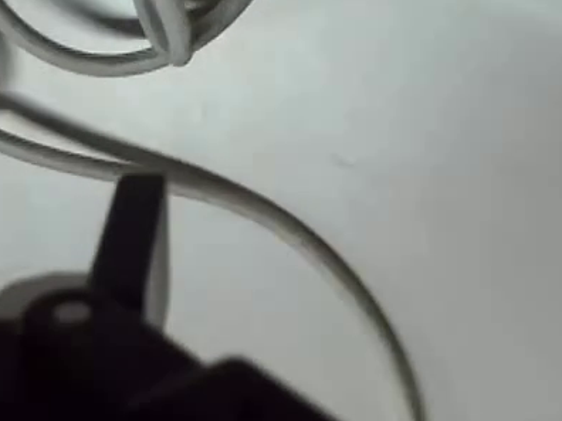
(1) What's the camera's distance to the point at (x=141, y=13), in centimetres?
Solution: That's 37.4 centimetres.
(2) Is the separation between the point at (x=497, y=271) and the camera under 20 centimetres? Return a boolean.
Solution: False
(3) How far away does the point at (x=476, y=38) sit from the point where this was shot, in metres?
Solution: Close to 0.398 metres.
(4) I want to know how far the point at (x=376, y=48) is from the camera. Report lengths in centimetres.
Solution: I'd say 40.2 centimetres.
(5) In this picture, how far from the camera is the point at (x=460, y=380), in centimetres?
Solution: Approximately 45.2 centimetres.
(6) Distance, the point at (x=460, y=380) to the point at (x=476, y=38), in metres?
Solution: I'd say 0.148 metres.
